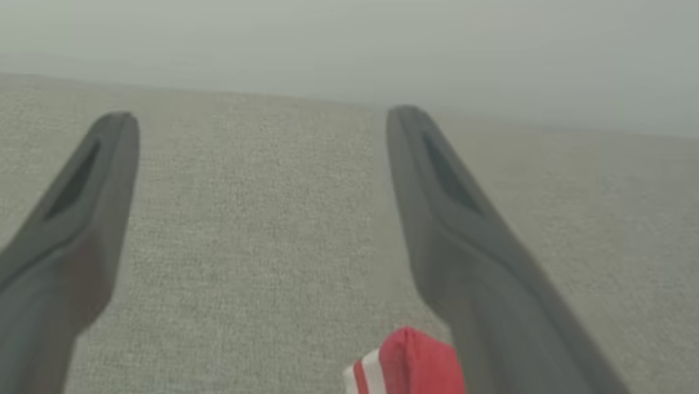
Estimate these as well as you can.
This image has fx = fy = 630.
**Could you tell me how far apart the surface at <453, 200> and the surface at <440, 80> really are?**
63.1 centimeters

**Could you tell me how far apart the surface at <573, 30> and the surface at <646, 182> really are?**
28.2 centimeters

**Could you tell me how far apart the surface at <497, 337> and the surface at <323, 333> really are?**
22.7 centimeters

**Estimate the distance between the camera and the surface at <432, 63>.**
About 68.5 centimeters from the camera.

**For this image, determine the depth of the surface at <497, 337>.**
About 7.2 centimeters.

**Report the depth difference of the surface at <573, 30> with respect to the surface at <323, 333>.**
By about 38.8 centimeters.

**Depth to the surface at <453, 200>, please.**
It's about 8.7 centimeters away.

